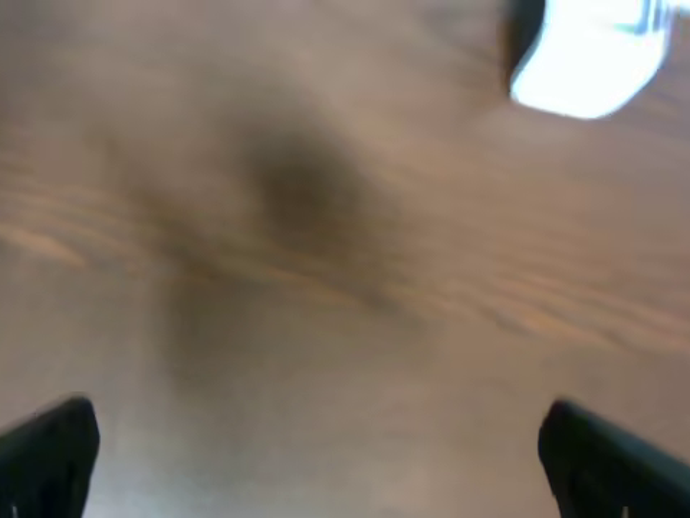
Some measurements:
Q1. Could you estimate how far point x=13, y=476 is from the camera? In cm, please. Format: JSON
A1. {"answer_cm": 6.9}

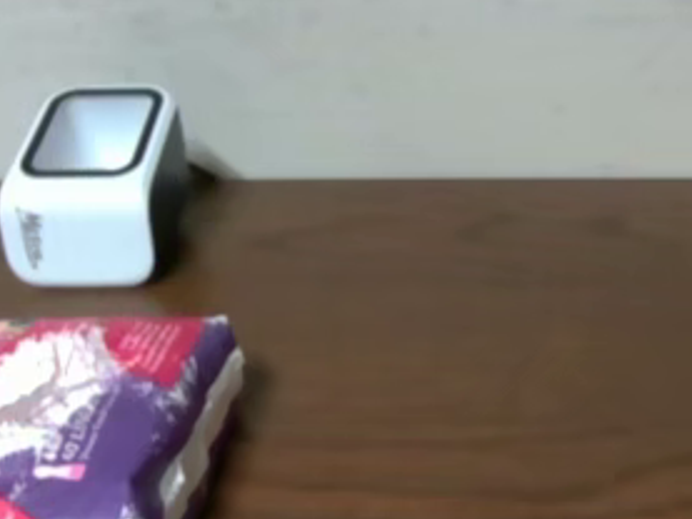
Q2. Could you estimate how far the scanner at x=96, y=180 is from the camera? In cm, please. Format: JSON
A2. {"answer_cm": 47.6}

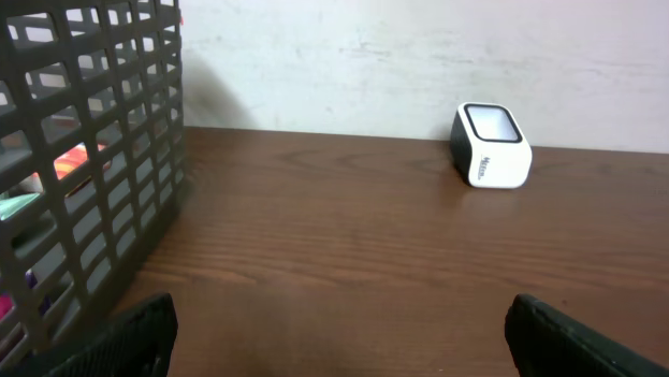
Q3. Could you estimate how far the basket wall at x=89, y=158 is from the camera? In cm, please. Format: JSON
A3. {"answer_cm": 22.5}

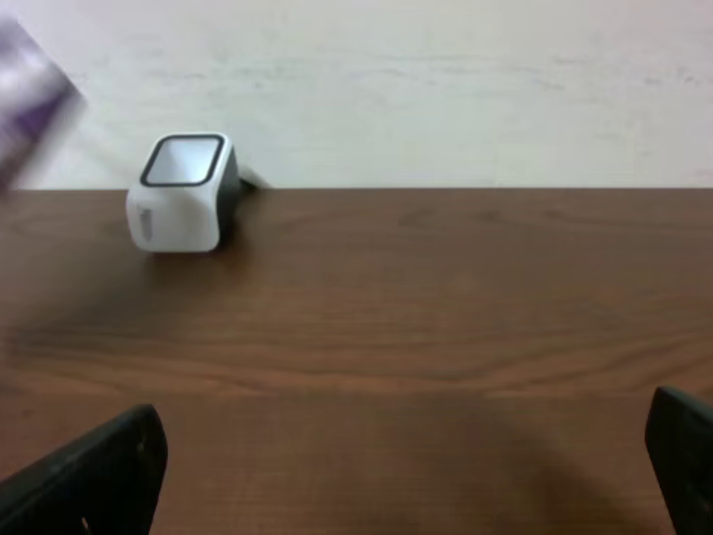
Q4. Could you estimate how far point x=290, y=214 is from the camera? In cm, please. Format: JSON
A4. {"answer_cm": 55.5}

